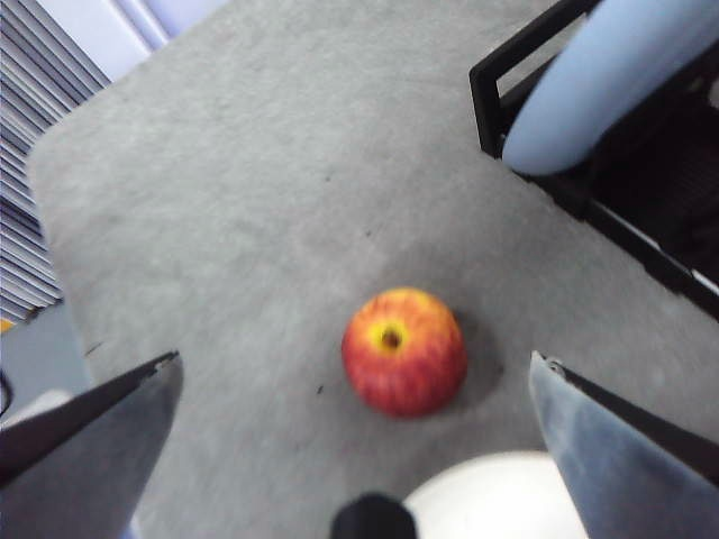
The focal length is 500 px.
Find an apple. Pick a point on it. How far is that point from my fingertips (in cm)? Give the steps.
Where the fingertips would meet: pixel (368, 365), depth: about 13.4 cm
Apple: pixel (404, 349), depth: about 26.9 cm
Forward = object depth - fingertip depth = 26.9 - 13.4 = 13.5 cm
Right of the fingertips: about 2.0 cm
Down from the fingertips: about 1.8 cm
Total distance = sqrt(forward^2 + right^2 + down^2) = sqrt(13.5^2 + 2.0^2 + 1.8^2) = 13.8 cm
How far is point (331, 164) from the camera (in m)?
0.43
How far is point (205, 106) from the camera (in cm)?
52.3
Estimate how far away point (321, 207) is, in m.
0.41
